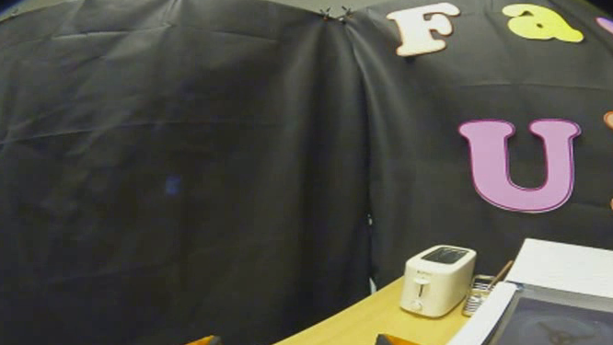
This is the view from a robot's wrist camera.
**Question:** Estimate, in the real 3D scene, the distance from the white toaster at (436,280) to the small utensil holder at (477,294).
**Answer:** It comes to 150mm.

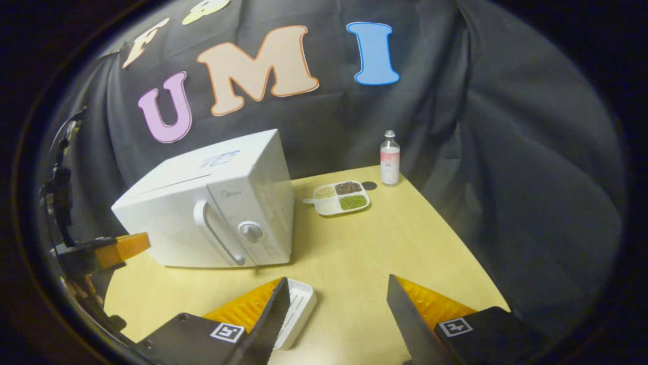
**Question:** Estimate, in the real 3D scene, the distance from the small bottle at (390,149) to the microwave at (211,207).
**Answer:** It comes to 478mm.

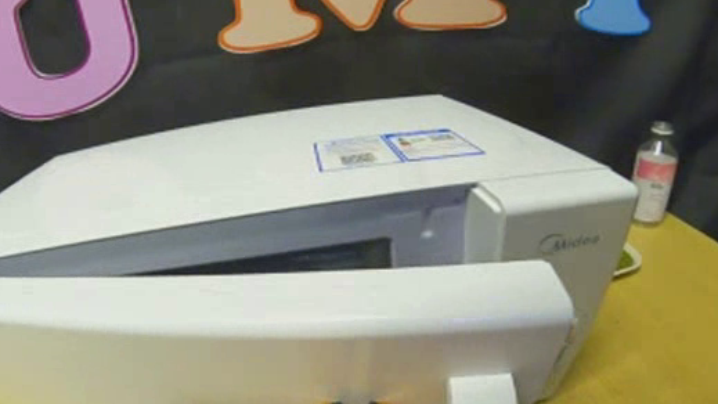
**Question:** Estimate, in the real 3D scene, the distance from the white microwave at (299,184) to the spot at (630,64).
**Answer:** It comes to 586mm.

